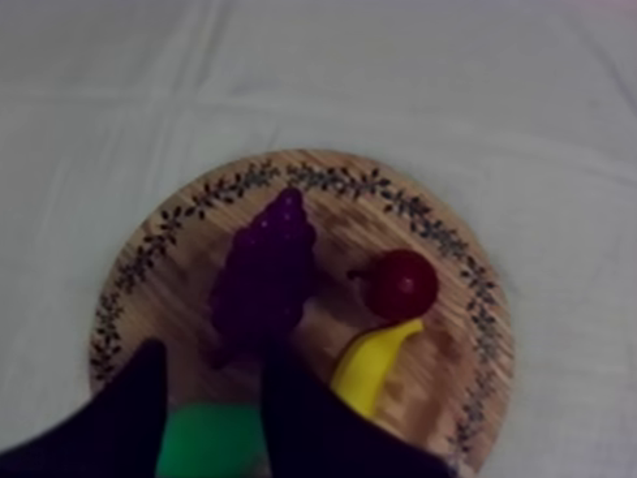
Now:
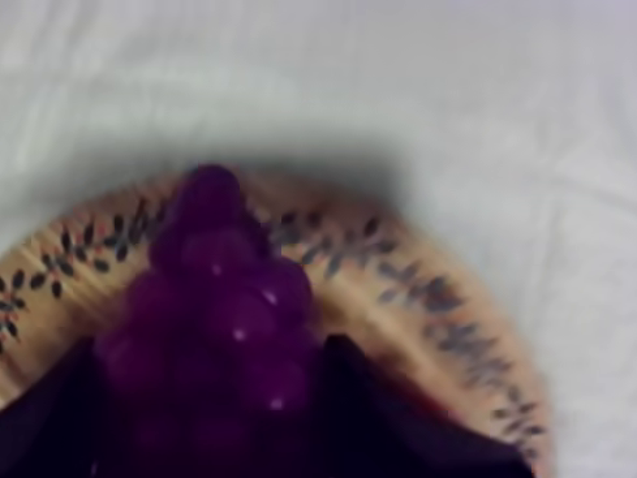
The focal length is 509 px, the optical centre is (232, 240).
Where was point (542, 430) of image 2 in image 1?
[495, 285]
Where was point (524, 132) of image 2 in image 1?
[464, 119]
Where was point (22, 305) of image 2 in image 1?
[179, 225]
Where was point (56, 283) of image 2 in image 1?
[201, 211]
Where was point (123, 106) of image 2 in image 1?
[235, 117]
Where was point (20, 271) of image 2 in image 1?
[178, 207]
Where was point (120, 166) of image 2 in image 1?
[236, 149]
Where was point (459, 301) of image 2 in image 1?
[428, 209]
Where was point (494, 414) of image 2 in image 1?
[461, 274]
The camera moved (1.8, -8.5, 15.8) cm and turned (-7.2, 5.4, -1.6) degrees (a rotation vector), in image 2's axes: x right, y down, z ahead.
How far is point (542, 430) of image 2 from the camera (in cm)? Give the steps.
Same point in image 1: (495, 285)
Lens distortion: too large to triangulate
Depth: about 17.7 cm
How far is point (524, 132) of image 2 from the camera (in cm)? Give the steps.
Same point in image 1: (464, 119)
Lens distortion: too large to triangulate
Depth: about 19.9 cm
